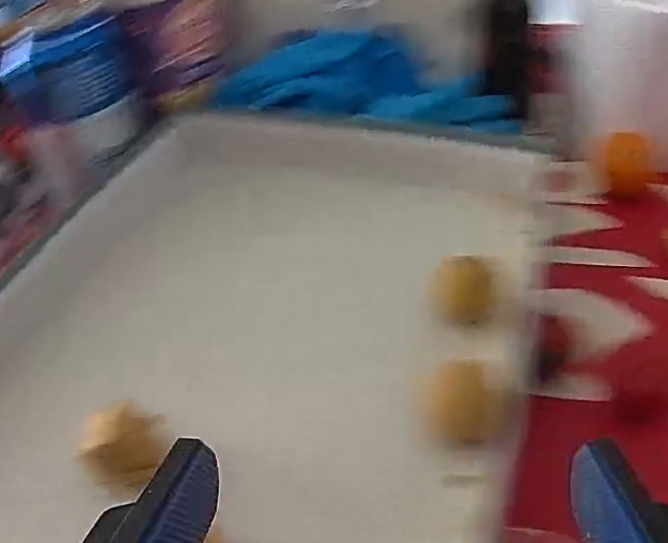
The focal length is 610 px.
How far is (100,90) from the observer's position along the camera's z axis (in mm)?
283

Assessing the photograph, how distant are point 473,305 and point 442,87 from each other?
171 mm

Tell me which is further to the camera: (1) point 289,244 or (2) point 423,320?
(1) point 289,244

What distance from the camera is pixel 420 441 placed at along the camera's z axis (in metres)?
0.19

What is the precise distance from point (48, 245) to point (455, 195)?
197 mm

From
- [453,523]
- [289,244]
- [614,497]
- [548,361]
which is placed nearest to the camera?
[614,497]

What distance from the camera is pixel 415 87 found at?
340mm

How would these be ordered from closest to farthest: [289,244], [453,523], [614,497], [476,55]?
1. [614,497]
2. [453,523]
3. [289,244]
4. [476,55]

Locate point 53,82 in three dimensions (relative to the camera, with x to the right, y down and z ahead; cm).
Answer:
(-14.1, -9.4, 27.0)

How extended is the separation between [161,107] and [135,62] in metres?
0.03

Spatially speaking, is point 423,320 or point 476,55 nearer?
point 423,320

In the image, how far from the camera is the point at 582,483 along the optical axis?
100 mm

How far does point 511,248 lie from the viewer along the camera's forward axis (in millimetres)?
266

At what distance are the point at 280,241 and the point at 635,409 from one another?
0.17 m

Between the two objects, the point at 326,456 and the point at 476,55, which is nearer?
the point at 326,456

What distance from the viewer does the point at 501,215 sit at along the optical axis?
11.20 inches

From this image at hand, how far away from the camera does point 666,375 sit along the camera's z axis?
20.3cm

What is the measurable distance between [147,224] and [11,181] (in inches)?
4.03

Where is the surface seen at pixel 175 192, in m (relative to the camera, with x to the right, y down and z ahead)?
(-0.087, -0.043, 0.323)

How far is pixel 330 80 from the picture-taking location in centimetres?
33.0

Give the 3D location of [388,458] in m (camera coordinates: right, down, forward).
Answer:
(0.017, 0.060, 0.189)

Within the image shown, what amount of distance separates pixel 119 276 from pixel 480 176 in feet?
0.59

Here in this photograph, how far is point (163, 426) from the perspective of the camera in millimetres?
207
